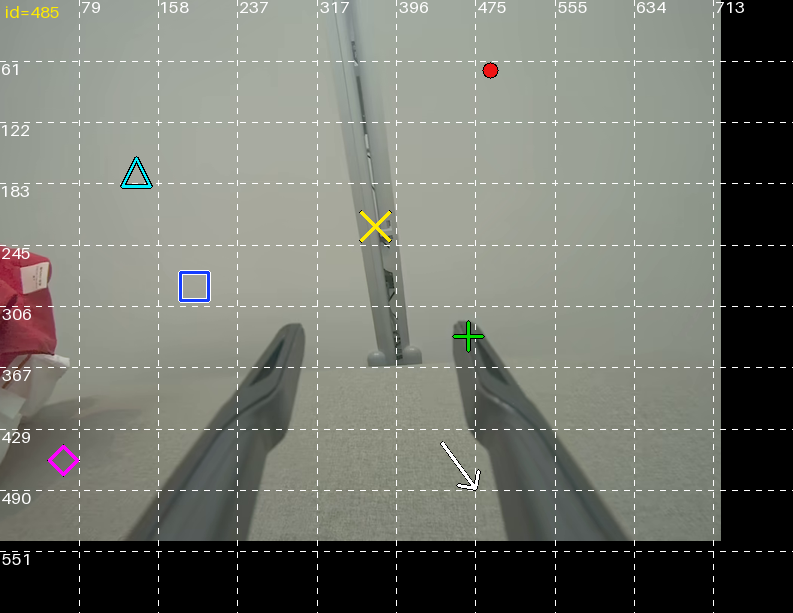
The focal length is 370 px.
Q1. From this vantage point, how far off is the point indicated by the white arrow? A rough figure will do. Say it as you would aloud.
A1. twenty-five centimetres

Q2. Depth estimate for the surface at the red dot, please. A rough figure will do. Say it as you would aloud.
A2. fifty-nine centimetres

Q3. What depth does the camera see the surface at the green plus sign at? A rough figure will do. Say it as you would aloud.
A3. nine centimetres

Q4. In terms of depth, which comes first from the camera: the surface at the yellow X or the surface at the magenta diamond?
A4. the surface at the magenta diamond

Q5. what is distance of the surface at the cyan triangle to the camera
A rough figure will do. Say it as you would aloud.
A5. seventy-one centimetres

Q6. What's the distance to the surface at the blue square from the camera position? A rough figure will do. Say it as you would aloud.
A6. seventy-six centimetres

